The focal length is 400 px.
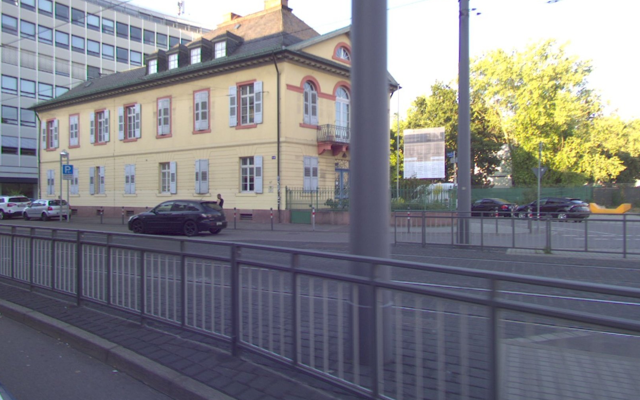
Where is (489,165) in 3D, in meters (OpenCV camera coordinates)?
(24.68, -4.91, 58.37)

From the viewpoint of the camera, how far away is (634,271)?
285 inches

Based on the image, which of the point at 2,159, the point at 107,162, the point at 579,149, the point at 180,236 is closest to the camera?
the point at 180,236

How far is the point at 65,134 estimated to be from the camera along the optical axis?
103ft

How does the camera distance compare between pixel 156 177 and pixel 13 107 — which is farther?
pixel 13 107

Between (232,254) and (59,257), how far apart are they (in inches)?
160

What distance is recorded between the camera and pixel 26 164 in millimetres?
43459

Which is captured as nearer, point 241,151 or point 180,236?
point 180,236

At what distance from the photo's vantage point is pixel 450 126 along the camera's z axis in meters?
52.0

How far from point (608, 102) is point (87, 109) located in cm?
5859

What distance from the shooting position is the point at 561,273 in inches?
283

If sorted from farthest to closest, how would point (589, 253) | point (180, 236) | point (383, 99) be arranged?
1. point (180, 236)
2. point (589, 253)
3. point (383, 99)

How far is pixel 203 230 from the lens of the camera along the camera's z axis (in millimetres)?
14886

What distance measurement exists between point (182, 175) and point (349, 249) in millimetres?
17532

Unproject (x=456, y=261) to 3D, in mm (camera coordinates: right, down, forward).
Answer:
(2879, 1256, 8454)

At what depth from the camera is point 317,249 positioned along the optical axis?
1064 cm

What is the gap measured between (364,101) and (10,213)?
33.8 m

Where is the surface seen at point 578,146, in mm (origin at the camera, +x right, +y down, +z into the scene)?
(31944, -6411, 49813)

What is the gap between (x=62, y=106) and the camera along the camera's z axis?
31.3 meters

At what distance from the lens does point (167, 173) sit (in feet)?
85.1

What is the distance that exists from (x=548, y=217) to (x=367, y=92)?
795 centimetres

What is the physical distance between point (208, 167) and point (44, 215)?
475 inches

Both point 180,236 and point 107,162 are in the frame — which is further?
point 107,162
